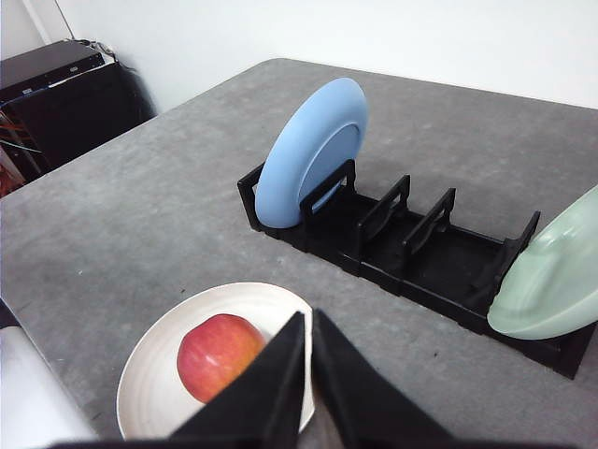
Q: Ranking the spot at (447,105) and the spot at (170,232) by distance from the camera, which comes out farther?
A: The spot at (447,105).
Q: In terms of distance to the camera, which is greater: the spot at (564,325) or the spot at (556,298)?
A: The spot at (556,298).
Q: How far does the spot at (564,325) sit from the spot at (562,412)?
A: 99 millimeters.
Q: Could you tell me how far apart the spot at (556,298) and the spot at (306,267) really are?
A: 263 millimeters.
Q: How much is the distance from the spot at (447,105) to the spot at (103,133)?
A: 1467 millimeters.
